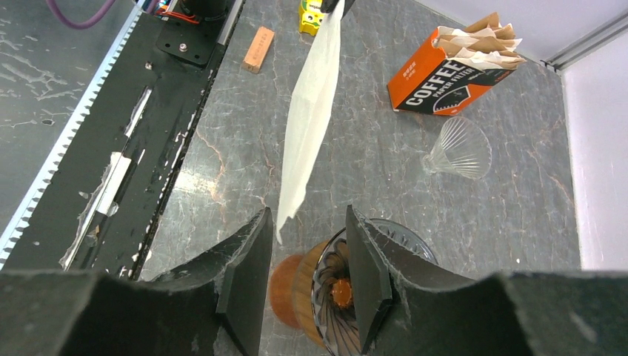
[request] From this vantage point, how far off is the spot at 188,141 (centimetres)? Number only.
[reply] 41.9
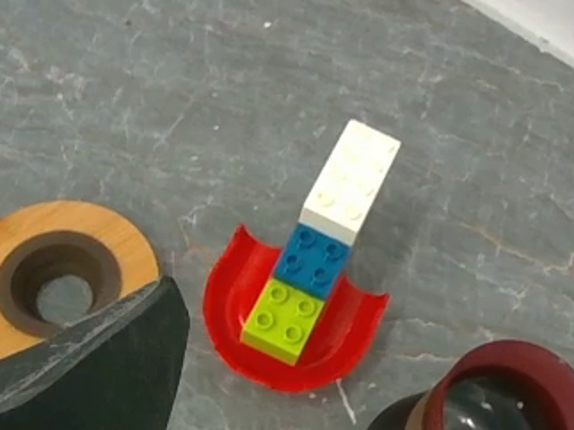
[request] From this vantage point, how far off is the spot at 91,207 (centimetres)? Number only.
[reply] 44.6
